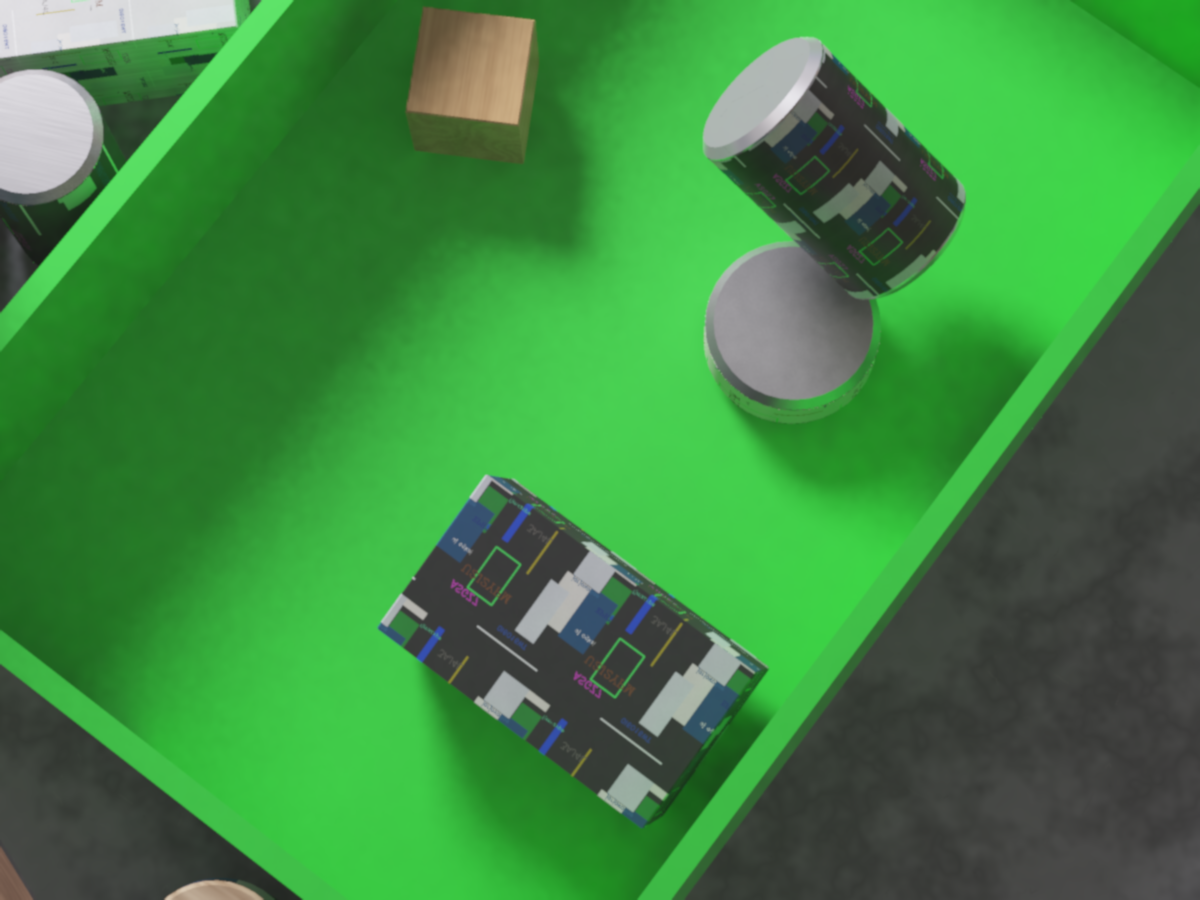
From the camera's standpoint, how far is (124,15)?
52.45 inches

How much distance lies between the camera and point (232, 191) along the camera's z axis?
1378 millimetres

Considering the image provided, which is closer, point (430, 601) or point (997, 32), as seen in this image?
point (430, 601)

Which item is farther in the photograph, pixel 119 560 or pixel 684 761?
pixel 119 560

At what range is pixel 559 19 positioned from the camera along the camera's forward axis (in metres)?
1.407

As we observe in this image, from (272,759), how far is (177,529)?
0.403ft

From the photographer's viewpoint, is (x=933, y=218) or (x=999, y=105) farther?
(x=999, y=105)

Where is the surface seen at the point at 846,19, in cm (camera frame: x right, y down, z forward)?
(12.5, -21.9, 140.4)

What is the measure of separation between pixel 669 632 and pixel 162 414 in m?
0.289

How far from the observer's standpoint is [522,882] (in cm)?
130.3

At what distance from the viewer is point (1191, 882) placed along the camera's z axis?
1.301 metres

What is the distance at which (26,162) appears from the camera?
4.154 feet

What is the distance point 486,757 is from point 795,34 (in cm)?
39.9

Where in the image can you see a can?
[834,169]

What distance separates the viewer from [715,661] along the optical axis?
1.245 m

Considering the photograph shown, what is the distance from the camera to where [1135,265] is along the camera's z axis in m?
1.248

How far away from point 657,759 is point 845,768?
0.115 meters

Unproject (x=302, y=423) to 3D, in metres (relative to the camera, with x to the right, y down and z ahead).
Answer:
(-0.146, -0.013, 1.358)
